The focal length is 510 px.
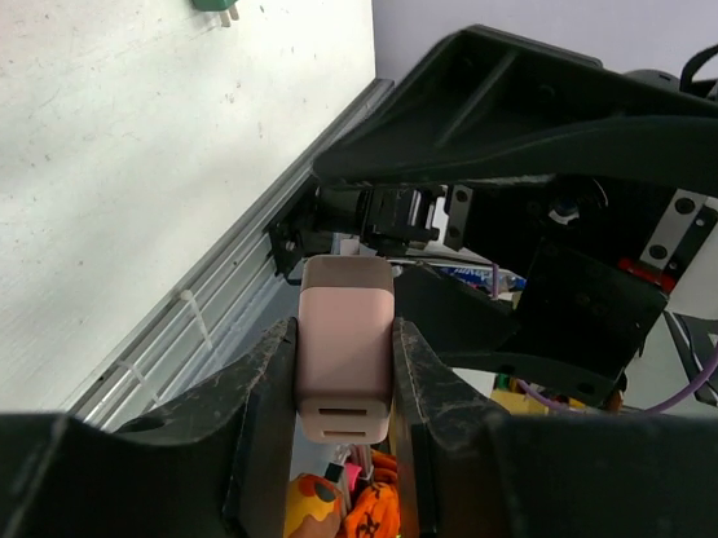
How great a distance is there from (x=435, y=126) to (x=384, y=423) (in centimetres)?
8.8

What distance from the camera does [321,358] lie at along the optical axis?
134 mm

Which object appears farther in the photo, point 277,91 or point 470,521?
point 277,91

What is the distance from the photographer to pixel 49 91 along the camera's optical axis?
10.78 inches

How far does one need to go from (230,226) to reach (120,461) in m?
0.431

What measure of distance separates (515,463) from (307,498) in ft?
2.146

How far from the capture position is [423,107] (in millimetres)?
161

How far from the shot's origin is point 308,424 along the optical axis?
5.54 inches

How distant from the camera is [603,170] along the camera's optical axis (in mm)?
142

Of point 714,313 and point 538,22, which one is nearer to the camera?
point 714,313

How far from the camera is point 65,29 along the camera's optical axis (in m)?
0.276

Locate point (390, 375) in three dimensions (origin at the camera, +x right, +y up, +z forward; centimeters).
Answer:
(0.8, -2.8, 13.4)

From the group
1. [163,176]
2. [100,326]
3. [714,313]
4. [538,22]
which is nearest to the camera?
[714,313]

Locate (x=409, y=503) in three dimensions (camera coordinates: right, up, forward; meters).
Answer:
(0.008, -0.037, 0.079)

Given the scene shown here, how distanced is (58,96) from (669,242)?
1.001ft

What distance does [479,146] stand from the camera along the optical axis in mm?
143

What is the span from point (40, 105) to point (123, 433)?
26.8cm

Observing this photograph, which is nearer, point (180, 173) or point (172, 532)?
point (172, 532)

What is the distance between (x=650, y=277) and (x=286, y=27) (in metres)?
0.420

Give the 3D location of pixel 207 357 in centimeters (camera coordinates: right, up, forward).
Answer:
(-13.7, -8.0, 46.0)

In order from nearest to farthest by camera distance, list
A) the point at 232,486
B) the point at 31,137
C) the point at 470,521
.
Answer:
the point at 470,521, the point at 232,486, the point at 31,137

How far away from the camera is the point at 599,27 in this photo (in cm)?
64.7

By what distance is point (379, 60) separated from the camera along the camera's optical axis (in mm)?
771
